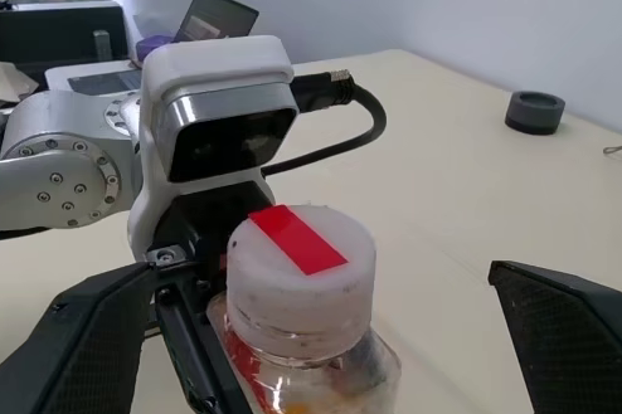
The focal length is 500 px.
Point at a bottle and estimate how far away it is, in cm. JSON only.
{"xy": [319, 375], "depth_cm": 13.5}
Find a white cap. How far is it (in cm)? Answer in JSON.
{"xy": [287, 312], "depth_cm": 12.2}
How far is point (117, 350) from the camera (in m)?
0.080
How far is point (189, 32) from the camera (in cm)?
114.7
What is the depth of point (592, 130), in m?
0.627
